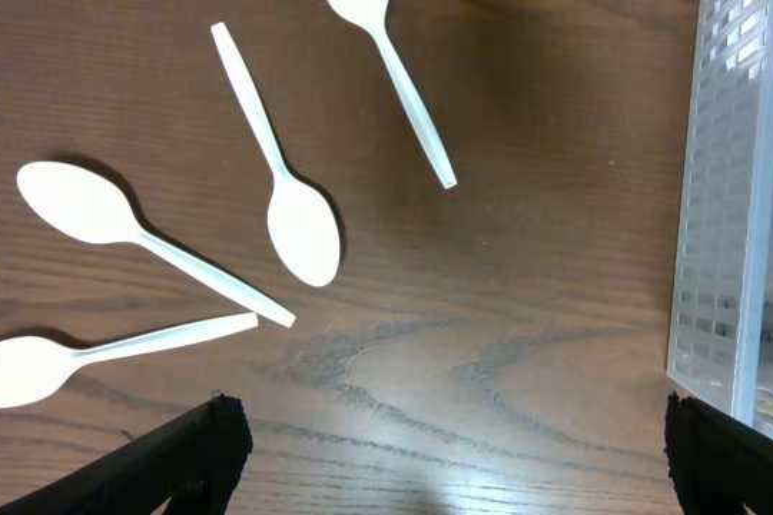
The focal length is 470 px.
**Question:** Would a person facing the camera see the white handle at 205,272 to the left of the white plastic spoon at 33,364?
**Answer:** Yes.

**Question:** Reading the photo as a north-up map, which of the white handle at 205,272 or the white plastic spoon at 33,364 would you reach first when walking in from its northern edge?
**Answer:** The white handle.

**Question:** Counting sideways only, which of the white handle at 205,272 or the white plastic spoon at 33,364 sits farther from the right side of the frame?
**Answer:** The white plastic spoon.

